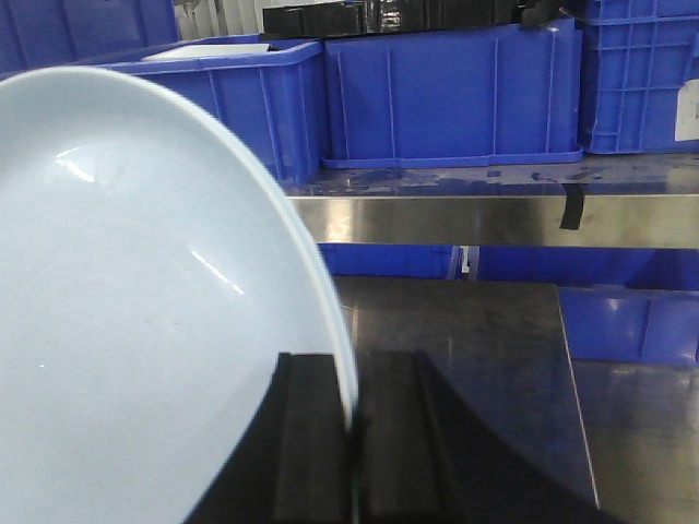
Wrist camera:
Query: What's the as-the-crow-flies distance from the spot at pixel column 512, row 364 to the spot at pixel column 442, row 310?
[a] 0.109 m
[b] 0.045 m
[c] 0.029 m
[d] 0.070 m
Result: a
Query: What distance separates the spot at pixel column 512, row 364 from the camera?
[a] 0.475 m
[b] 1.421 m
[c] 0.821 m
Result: a
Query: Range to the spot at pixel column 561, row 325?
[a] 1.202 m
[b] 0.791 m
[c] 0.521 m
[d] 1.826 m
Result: c
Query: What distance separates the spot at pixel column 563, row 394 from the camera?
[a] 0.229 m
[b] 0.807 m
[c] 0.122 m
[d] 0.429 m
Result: d
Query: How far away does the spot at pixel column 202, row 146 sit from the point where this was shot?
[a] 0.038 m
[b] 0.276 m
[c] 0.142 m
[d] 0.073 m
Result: c
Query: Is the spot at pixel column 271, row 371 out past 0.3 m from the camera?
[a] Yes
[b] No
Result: b
